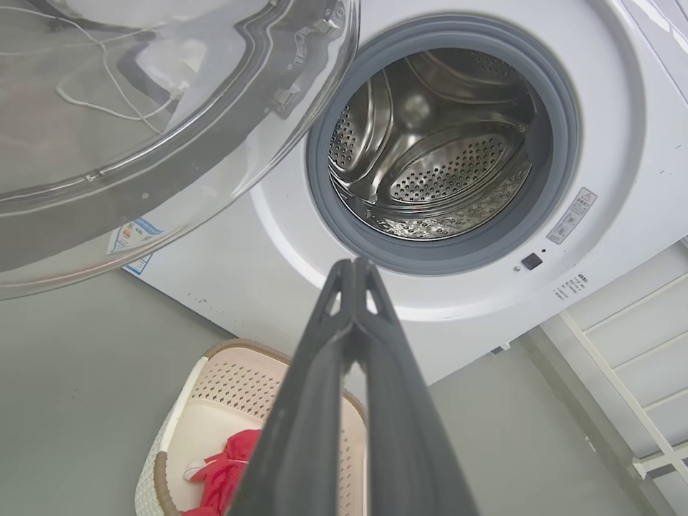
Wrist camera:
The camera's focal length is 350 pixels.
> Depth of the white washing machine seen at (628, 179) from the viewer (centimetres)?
41.0 cm
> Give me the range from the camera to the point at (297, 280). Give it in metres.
0.558 m
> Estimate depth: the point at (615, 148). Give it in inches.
15.8 in
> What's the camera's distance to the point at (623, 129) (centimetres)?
38.6 cm
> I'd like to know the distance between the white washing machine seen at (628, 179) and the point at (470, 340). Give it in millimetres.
327 mm
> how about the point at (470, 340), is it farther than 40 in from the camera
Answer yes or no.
no
